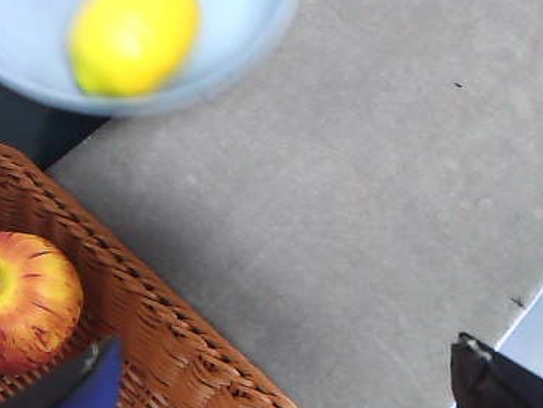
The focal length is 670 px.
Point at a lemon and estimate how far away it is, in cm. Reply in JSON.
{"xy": [135, 28], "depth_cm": 39.0}
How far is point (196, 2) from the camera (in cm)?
43.1
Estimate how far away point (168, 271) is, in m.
0.415
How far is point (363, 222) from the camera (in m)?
0.437
